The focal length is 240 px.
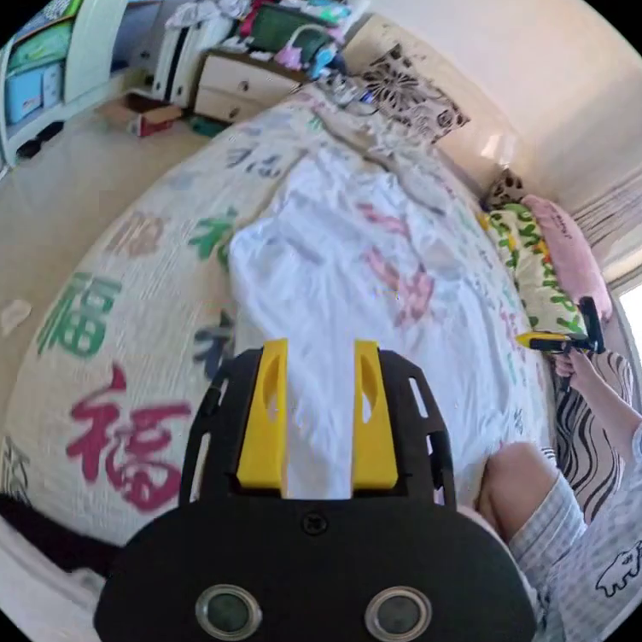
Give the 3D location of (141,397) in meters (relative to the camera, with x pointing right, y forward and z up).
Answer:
(-0.153, 0.162, -0.062)

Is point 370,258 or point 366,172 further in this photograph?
point 366,172

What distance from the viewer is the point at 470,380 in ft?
1.254

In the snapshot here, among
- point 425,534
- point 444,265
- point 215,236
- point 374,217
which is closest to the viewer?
point 425,534

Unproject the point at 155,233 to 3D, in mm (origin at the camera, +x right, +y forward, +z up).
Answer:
(-195, 235, 106)

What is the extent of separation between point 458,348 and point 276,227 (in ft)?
1.227

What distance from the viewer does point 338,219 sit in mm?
384

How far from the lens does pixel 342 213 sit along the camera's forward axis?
0.400 m

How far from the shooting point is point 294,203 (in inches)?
13.97

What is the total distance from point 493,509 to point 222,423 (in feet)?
1.676

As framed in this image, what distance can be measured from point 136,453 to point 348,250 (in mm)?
362

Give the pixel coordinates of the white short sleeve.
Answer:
(361, 294)

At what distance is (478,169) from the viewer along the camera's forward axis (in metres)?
1.283

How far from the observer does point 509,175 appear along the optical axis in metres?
1.156

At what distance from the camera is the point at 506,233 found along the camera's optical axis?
0.961 meters

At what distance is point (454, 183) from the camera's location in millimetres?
1066

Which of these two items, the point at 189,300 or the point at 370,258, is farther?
the point at 370,258

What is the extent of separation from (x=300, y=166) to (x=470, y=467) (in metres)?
0.636
